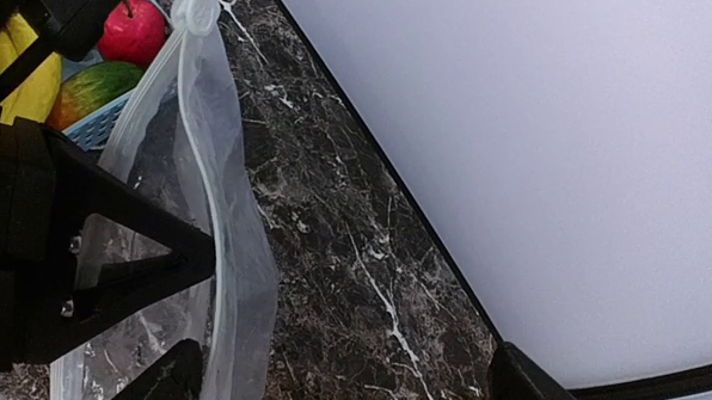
**Sideways and up-down adjustment to point the claw at the bag at column 190, row 92?**
left by 5 centimetres and up by 5 centimetres

**Find: distance between gripper tips and the banana at column 34, row 98.**
about 29 centimetres

**Robot self-check: advance 10 centimetres in gripper direction; still short of the bag at column 190, row 92? (yes/no)**
no

